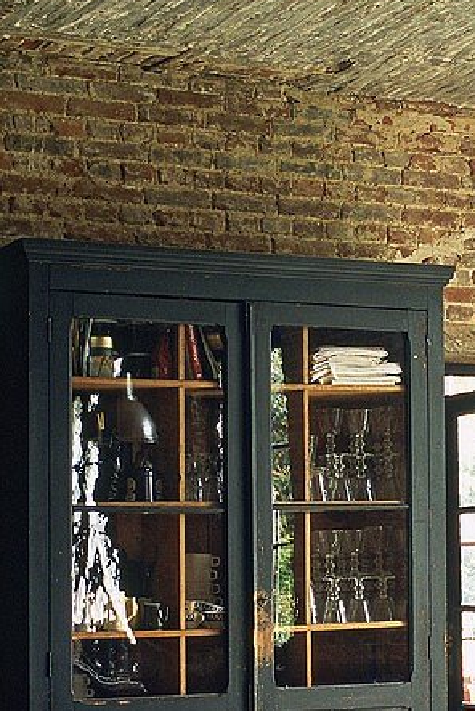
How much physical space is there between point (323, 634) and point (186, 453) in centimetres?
80

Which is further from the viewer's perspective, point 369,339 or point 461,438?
point 461,438

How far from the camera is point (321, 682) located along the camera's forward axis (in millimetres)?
5772

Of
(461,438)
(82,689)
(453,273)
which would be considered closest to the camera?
(82,689)

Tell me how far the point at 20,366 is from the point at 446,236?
1986 mm

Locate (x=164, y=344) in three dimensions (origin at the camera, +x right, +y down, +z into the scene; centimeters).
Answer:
(-25, -4, 574)

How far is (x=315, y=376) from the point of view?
5.94m

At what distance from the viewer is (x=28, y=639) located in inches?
211

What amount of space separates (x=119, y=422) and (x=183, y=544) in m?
0.47

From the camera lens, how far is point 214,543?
5.72 m

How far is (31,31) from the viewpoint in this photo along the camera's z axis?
19.3 ft

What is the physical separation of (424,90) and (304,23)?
0.92 m

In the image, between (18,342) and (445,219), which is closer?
(18,342)

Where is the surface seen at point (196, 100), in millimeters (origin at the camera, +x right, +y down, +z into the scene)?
(-145, -924, 6272)

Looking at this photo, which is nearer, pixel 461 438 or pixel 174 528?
pixel 174 528

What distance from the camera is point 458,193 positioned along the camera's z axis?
6.74m

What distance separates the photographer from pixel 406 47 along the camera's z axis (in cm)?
600

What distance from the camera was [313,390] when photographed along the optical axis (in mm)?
5927

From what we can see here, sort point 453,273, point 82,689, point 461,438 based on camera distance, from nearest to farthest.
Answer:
point 82,689 → point 453,273 → point 461,438

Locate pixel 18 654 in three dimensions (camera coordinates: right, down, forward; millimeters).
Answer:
(-713, 969, 5443)

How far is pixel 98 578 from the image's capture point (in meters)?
5.53

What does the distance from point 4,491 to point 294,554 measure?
1021 millimetres

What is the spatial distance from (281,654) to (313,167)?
189cm
